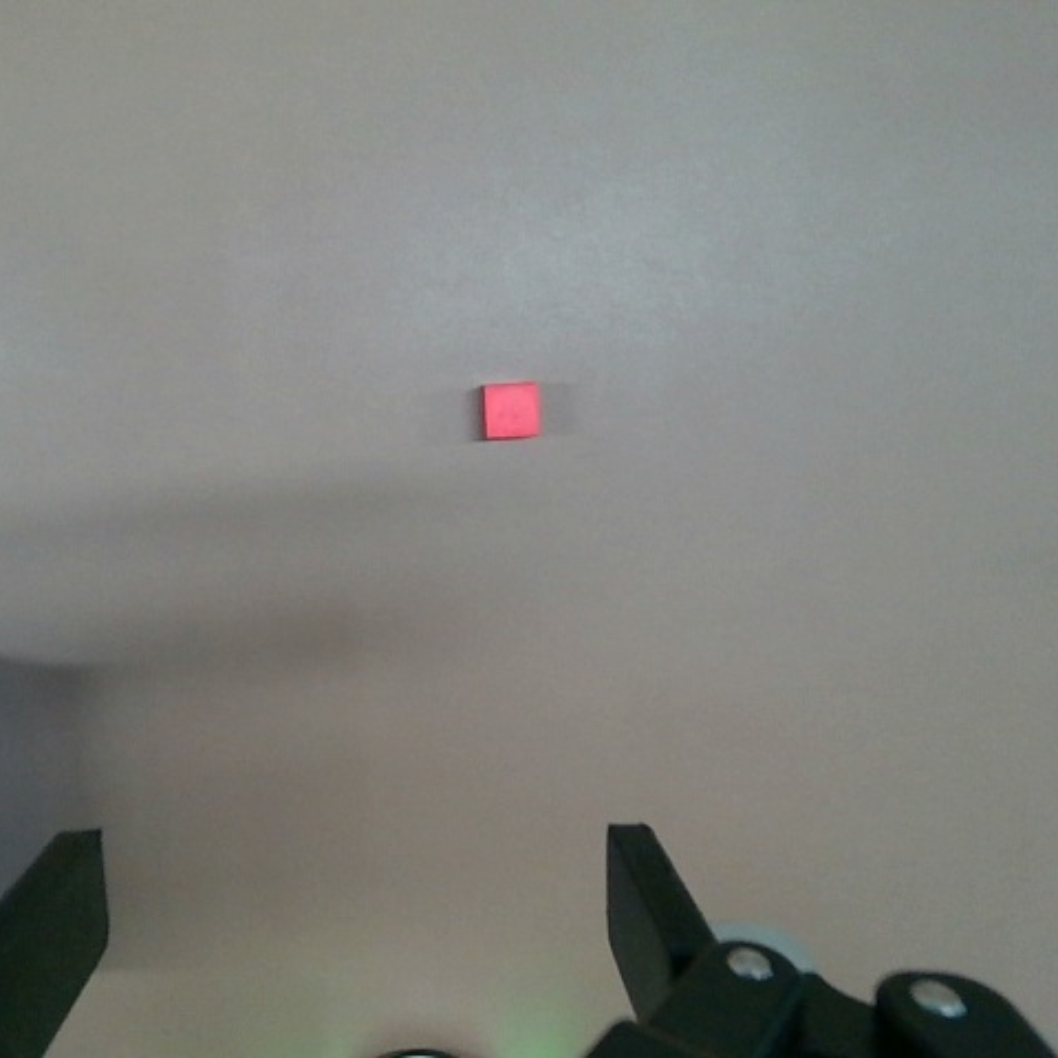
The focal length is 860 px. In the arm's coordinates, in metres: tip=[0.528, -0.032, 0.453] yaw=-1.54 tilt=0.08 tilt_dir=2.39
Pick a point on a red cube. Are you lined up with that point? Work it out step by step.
Red cube: pixel (512, 411)
Going straight down, the gripper lands at: (428, 504)
Offset right in the image ≈ 0.057 m
Offset up in the image ≈ 0.067 m
Image right, in the arm's axes = (cos(yaw), sin(yaw)) = (cos(-1.54), sin(-1.54)) = (0.031, -1.000)
Image up, in the arm's axes = (-sin(yaw), cos(yaw)) = (1.000, 0.031)
Move = offset right × image right + offset up × image up = 0.057 × (0.031, -1.000) + 0.067 × (1.000, 0.031) = (0.069, -0.055) m
Target = tip + move = (0.528, -0.032) + (0.069, -0.055) = (0.597, -0.087) m
Distance to move = √(0.069² + (-0.055)²) = 0.088 m
Lined up (within 0.02 m)? 0.088 ≥ 0.02, so no
